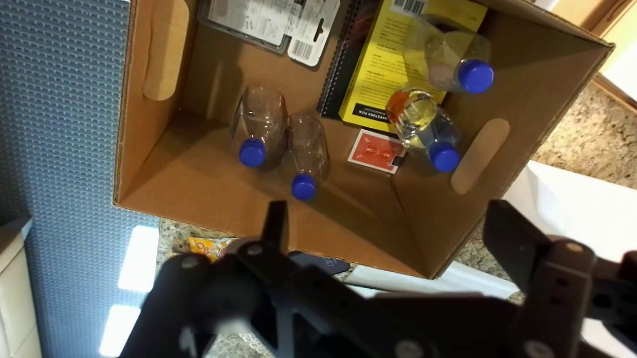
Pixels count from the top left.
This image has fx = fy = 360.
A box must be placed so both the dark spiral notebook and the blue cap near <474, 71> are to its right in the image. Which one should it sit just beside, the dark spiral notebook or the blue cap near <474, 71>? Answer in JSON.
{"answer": "the dark spiral notebook"}
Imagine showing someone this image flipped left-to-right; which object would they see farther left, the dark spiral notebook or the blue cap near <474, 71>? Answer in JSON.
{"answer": "the blue cap"}
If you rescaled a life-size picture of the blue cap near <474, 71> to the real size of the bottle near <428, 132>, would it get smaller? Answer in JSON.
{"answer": "no"}
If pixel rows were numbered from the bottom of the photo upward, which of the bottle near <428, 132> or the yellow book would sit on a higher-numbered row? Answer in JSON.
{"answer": "the yellow book"}
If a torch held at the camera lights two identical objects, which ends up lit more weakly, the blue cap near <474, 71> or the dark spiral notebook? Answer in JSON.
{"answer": "the dark spiral notebook"}
